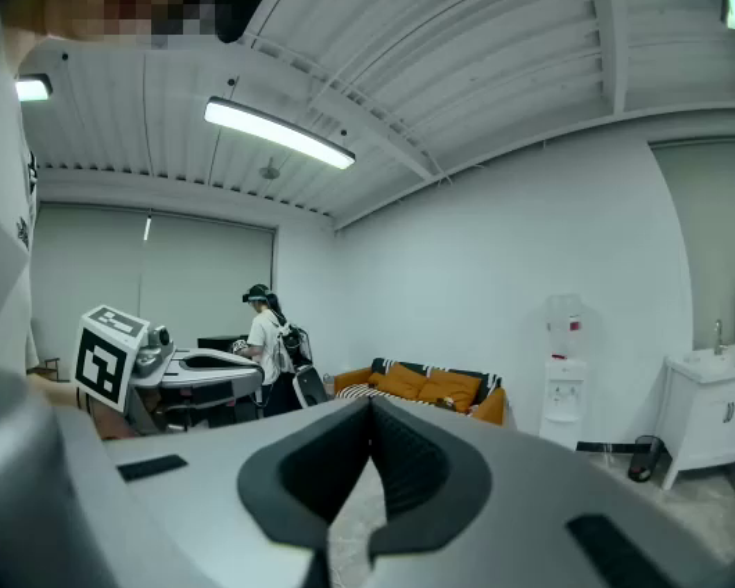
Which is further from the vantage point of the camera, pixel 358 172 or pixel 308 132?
pixel 358 172

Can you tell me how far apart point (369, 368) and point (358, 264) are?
62.93 inches

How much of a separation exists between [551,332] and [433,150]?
82.24 inches

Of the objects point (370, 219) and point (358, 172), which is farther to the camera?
point (370, 219)

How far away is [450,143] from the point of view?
183.5 centimetres

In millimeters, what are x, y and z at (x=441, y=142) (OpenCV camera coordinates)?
(763, -1576, 1827)

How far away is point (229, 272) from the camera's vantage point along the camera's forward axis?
8.881 feet

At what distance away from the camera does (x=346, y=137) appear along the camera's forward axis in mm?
1810

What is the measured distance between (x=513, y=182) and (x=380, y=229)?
182.4 centimetres

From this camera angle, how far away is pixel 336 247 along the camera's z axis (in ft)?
11.990

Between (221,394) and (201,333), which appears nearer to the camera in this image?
(221,394)

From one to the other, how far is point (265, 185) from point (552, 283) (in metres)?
3.439

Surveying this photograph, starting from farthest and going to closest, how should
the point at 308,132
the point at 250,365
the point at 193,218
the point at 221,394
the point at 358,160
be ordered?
the point at 193,218 > the point at 358,160 > the point at 308,132 > the point at 250,365 > the point at 221,394

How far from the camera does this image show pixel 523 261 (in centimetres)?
162.0

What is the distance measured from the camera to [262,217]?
2.865 metres

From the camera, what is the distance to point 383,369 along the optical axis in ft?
8.747

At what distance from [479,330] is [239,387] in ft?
7.007

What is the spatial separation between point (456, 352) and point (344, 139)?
2488mm

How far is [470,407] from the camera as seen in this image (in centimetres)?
163.2

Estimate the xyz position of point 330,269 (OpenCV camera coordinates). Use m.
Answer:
(-0.627, -0.414, 3.527)

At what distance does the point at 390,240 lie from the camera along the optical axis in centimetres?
284.8

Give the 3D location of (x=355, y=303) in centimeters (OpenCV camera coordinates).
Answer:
(-18.9, 14.5, 333.5)

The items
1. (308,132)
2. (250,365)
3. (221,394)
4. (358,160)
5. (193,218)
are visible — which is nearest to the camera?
(221,394)
